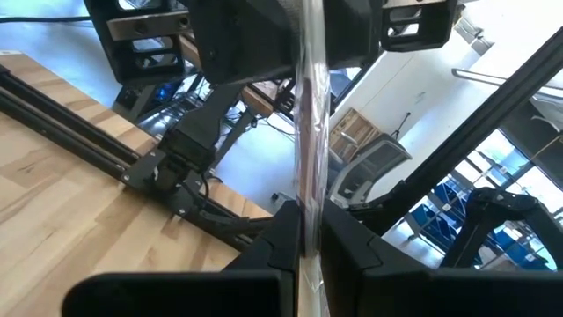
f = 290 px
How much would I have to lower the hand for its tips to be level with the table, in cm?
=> around 31.1 cm
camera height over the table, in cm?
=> around 35.4 cm
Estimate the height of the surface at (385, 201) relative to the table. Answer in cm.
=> around 24.7 cm
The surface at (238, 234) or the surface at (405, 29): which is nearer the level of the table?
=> the surface at (238, 234)
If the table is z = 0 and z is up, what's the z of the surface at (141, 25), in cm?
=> around 31.5 cm
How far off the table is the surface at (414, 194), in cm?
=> around 28.9 cm
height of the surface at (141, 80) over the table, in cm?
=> around 28.9 cm
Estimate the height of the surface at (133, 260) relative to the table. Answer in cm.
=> around 0.0 cm
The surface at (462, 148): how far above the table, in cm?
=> around 39.9 cm
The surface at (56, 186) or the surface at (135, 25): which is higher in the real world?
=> the surface at (135, 25)
